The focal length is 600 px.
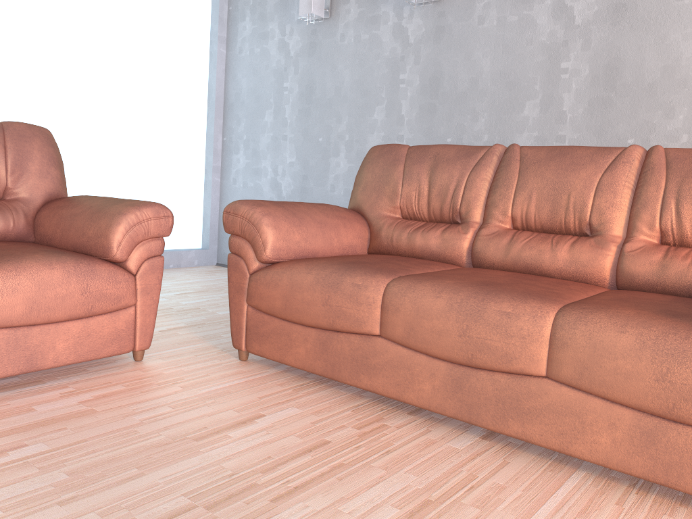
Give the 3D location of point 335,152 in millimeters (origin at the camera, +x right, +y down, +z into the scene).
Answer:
(-75, -766, 4283)

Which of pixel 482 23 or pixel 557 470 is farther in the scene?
pixel 482 23

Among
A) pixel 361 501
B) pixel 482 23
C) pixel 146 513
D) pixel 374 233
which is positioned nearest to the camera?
pixel 146 513

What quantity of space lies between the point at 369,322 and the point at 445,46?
7.72 ft

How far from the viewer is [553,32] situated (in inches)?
130

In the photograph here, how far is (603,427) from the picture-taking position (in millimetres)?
1557

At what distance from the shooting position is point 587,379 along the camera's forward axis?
5.13ft

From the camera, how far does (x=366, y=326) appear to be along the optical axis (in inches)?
79.0

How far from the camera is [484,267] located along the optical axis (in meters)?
2.39

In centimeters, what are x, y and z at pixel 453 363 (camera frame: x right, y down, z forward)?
(33, 32, 183)

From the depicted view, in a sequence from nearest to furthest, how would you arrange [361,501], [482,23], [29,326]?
[361,501] → [29,326] → [482,23]

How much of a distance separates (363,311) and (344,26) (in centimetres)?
282

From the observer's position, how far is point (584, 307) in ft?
5.39

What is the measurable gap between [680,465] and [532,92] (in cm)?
243

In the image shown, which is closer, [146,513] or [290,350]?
[146,513]

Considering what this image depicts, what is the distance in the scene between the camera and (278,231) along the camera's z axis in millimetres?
2321

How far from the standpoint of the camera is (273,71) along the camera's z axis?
4.62 m

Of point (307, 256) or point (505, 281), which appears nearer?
point (505, 281)

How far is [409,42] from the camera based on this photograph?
3.86m

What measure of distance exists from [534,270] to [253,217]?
1.08m

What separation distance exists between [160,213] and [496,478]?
152 centimetres

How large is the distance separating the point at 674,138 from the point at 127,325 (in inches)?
106

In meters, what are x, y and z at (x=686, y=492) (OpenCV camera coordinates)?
(0.83, 0.57, 1.45)
